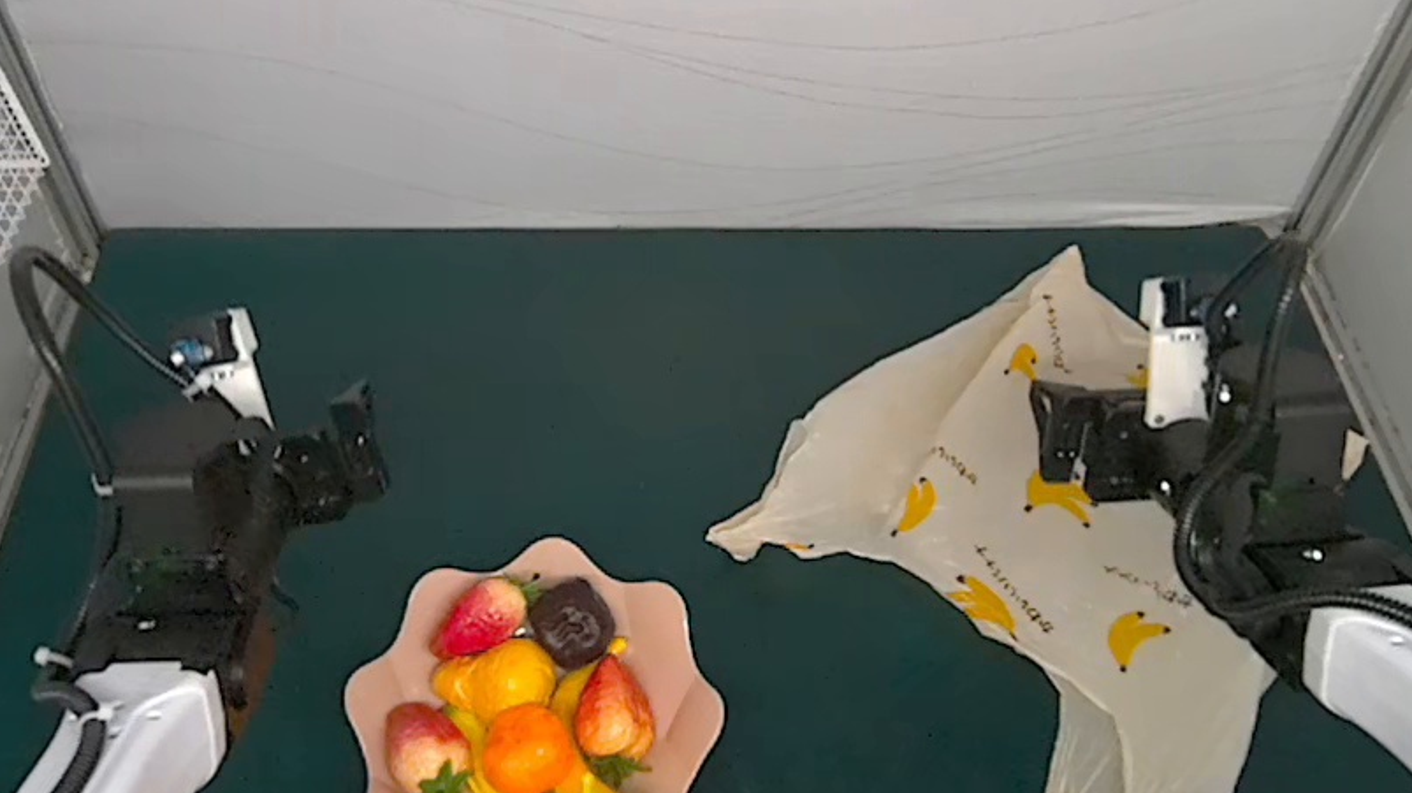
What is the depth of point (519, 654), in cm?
89.1
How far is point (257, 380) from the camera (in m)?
0.765
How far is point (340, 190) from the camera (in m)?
1.222
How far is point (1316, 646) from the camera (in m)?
0.616
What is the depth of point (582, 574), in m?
0.935
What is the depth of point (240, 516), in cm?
68.2
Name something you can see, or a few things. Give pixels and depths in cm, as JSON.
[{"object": "dark brown mangosteen fruit", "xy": [574, 621], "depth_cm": 89.6}, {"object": "orange fruit", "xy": [526, 749], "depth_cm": 83.0}, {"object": "yellow mango fruit", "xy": [516, 674], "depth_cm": 88.0}, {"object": "pink wavy fruit plate", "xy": [538, 739], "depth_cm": 83.6}, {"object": "red peach", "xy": [428, 751], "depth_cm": 84.4}]
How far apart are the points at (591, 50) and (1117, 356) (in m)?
0.530
